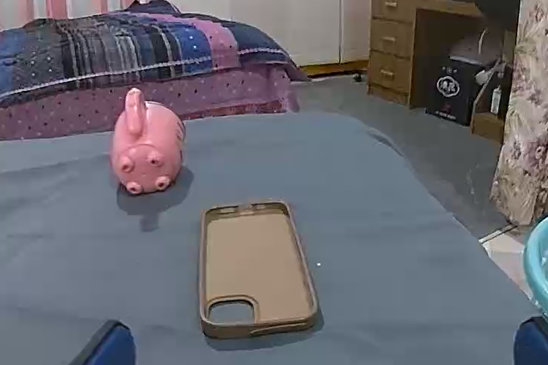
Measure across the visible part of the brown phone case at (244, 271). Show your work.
True size ≈ 7.9 cm
Edge pixels: (198, 277), (307, 263)
Apparent size = √((307 - 198)² + (277 - 263)²) = 110 px
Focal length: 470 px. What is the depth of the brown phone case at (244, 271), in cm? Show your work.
Distance from the camera = focal length · true size / apparent size = 470 · 7.9 / 110 = 33.8 cm
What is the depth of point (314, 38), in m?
3.043
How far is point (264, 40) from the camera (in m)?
1.412
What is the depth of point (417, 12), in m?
2.292
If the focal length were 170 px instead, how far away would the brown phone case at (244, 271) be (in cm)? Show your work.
Distance from the camera = focal length · true size / apparent size = 170 · 7.9 / 110 = 12.2 cm
